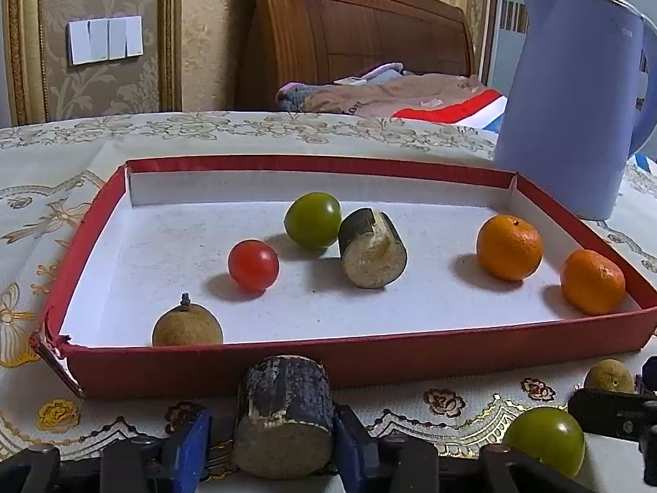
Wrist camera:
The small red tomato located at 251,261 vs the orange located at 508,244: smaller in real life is the small red tomato.
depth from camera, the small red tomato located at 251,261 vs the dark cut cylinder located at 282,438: farther
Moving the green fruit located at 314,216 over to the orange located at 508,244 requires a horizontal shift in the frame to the right.
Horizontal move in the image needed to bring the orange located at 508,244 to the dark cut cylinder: left.
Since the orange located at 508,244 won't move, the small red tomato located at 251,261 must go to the right in the image to meet it.
